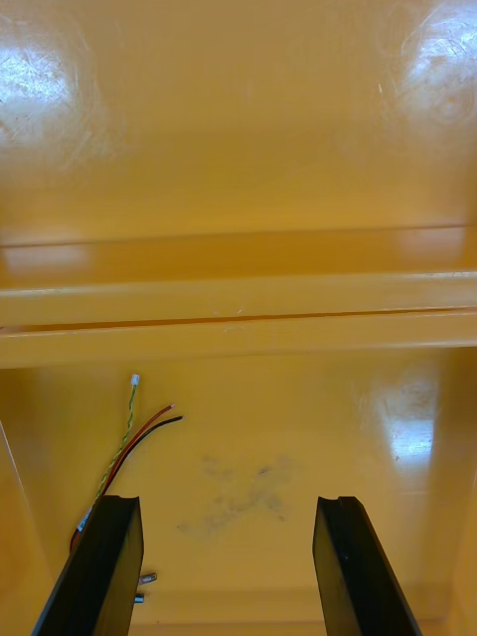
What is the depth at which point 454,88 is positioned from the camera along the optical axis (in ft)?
0.56

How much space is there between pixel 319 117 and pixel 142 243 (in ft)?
0.33

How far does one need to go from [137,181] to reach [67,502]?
21.5 cm

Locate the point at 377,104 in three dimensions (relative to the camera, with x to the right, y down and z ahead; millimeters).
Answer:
(66, -95, 174)

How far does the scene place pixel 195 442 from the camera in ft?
0.80

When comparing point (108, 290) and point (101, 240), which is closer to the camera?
point (108, 290)

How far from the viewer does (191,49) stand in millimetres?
167

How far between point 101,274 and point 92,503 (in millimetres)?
185

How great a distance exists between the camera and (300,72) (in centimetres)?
17.0

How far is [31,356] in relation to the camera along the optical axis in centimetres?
15.0

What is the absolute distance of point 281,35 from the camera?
0.17 metres

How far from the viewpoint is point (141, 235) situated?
196 millimetres

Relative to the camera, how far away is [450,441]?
242 mm

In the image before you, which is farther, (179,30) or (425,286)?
(179,30)

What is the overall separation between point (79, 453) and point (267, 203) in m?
0.19

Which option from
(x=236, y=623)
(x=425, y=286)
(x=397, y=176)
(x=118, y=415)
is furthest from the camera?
(x=236, y=623)

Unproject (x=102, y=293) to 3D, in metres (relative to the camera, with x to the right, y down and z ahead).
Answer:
(-0.046, -0.009, 0.141)
